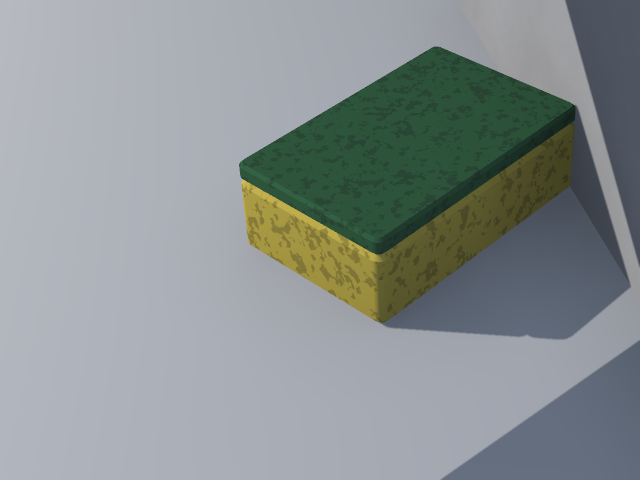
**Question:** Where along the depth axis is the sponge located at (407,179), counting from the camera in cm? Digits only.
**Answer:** 38.8

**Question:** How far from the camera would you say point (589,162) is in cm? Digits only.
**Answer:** 41.2

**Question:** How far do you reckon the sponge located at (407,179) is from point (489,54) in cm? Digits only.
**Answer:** 13.4

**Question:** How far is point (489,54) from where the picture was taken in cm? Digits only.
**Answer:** 50.4

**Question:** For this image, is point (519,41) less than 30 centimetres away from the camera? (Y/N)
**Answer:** N

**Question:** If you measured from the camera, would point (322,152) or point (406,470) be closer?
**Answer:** point (406,470)

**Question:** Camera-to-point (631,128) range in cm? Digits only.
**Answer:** 37.2

